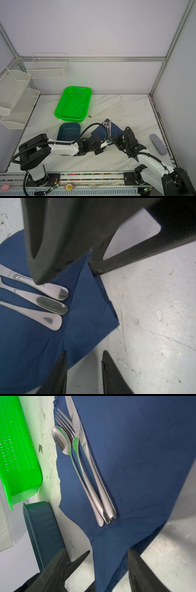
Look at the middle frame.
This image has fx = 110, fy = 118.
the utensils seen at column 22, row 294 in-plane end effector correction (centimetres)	left 8.2; up 2.3
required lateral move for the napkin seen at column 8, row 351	left
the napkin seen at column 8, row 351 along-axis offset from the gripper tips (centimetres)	3.0
